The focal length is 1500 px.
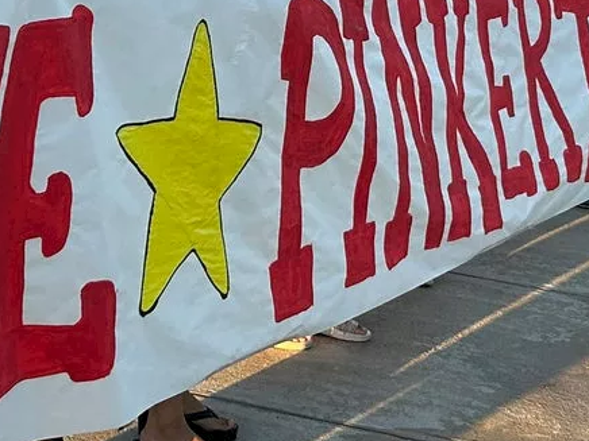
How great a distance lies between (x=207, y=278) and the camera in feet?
12.5

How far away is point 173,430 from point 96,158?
2.94 feet

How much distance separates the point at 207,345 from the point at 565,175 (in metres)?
2.39

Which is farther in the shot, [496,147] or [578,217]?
[578,217]

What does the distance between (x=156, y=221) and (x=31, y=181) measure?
1.47ft

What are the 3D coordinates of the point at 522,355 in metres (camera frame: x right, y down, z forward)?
(0.75, 0.44, 4.98)

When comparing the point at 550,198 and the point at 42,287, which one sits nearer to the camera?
the point at 42,287

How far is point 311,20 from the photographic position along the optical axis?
13.8ft

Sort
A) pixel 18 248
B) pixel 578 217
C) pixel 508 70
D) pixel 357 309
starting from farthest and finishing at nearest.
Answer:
pixel 578 217 > pixel 508 70 > pixel 357 309 > pixel 18 248

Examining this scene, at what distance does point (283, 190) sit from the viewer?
4.11 meters

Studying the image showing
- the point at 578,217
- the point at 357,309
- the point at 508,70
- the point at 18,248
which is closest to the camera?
the point at 18,248

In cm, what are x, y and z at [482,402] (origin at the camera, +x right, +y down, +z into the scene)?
(57, 55, 458)

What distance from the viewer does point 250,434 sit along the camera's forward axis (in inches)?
168

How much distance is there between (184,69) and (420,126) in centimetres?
132

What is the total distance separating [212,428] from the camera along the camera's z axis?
4150 mm

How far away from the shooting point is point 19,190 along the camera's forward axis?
321 centimetres

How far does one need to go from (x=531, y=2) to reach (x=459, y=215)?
3.00 ft

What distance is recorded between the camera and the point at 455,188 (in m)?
5.00

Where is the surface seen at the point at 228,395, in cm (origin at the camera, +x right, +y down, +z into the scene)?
(-20, 53, 454)

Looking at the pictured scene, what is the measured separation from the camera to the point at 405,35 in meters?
4.68

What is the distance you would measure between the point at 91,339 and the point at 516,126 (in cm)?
238

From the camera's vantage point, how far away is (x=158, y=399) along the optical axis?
365 centimetres

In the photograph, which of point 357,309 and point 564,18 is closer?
point 357,309
